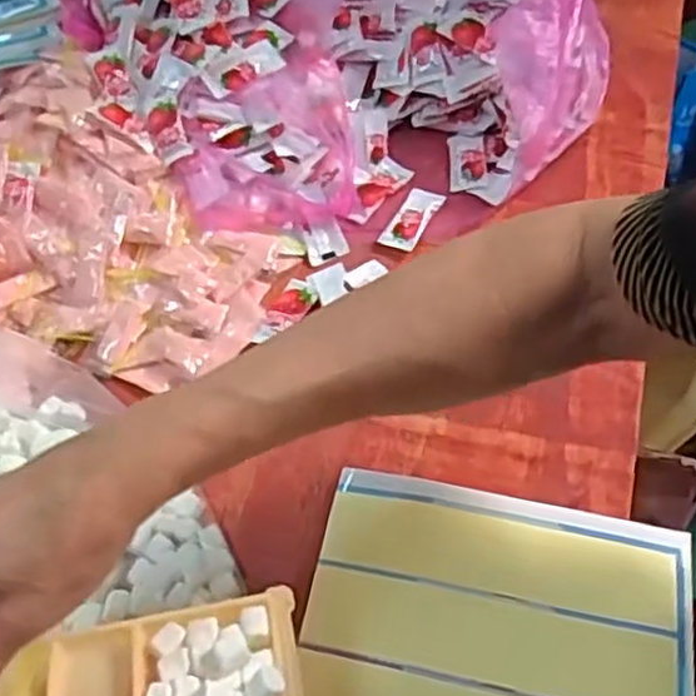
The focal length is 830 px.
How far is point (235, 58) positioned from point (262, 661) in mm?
423

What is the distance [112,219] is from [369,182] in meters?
0.177

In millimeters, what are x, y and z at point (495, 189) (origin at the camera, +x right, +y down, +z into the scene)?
(99, -107, 556)

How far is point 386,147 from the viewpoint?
59.6cm

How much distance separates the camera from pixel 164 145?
564 mm

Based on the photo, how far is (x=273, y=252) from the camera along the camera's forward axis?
0.542 m

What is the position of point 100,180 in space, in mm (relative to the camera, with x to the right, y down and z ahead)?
(-169, -115, 558)

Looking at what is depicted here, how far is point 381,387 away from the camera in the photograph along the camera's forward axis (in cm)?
32.5

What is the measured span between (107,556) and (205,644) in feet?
0.236

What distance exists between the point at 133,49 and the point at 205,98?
0.252 ft

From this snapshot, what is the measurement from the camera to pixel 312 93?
1.928 feet

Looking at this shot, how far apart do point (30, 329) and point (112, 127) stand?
0.151m

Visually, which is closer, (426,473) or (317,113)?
(426,473)

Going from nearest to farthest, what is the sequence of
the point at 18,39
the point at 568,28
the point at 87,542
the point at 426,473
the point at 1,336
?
1. the point at 87,542
2. the point at 426,473
3. the point at 1,336
4. the point at 568,28
5. the point at 18,39

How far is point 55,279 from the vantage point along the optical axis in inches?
21.21

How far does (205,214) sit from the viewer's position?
1.814 feet

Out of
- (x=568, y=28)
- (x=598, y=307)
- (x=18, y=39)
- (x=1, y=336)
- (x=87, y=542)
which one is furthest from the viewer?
(x=18, y=39)

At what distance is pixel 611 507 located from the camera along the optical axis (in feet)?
1.415

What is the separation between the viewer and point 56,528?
11.40 inches

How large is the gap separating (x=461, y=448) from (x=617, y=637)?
11.9 cm

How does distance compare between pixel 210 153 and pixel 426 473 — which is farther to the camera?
pixel 210 153

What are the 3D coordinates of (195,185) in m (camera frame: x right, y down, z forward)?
(-0.103, -0.111, 0.556)

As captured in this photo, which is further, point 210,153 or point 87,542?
point 210,153
